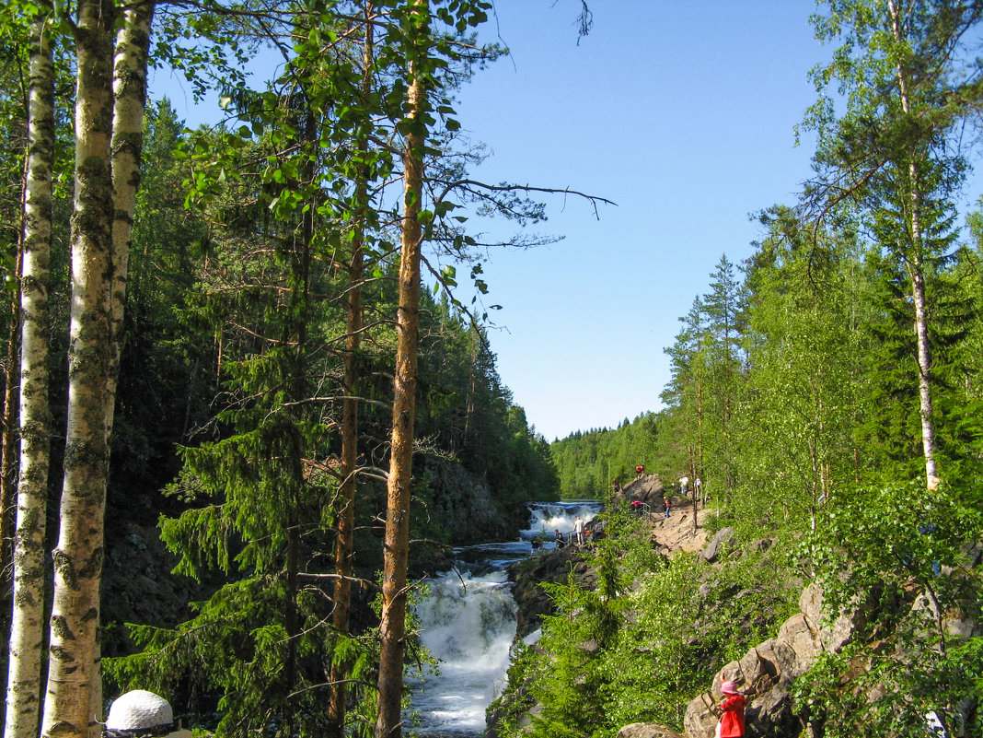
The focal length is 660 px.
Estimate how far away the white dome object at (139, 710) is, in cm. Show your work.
Edge pixels: (105, 722), (173, 715)
Actual size ≈ 38.2 cm
Size in the image = √((173 − 105)² + (722 − 715)²) = 68 px
Depth = focal length × actual size / size in the image = 660 × 38.2 / 68 = 370.8 cm
